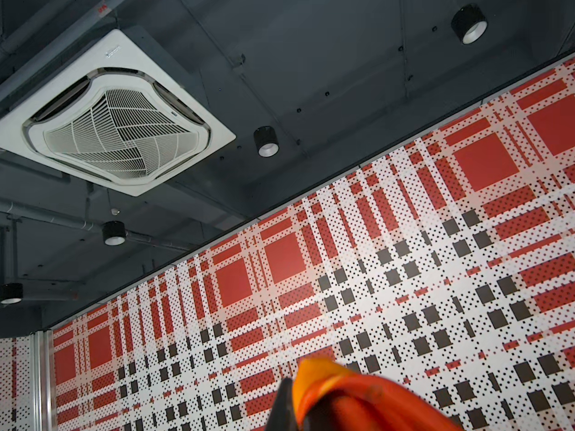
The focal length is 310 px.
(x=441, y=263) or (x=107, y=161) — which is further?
(x=107, y=161)

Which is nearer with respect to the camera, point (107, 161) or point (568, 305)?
point (568, 305)

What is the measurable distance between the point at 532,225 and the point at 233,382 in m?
0.535

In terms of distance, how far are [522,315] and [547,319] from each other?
29mm

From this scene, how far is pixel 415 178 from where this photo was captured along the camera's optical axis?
19.67 inches

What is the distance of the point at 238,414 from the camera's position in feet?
1.747

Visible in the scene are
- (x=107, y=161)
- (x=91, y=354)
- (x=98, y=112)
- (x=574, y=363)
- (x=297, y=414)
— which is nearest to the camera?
(x=297, y=414)

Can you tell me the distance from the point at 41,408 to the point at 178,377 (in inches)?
14.21

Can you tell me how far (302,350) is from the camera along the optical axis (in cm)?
51.2

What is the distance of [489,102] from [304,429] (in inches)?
22.33

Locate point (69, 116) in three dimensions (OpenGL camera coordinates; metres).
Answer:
(-1.114, 0.474, -1.649)

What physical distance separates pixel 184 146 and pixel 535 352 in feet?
6.931

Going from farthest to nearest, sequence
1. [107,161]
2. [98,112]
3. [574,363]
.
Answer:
[107,161] > [98,112] > [574,363]

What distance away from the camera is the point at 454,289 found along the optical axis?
44.0 cm

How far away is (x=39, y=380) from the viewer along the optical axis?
0.715 metres

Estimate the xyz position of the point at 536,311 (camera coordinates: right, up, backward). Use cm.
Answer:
(33.8, -12.2, -39.5)

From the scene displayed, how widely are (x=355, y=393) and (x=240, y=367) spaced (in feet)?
1.718

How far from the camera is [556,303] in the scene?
38.8 centimetres

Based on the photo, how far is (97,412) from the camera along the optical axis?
659mm

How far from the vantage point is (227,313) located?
58.5 centimetres

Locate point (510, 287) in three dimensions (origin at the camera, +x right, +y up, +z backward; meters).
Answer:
(0.315, -0.095, -0.413)

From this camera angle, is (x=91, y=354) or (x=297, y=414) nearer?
(x=297, y=414)

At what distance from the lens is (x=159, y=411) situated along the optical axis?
1.964ft
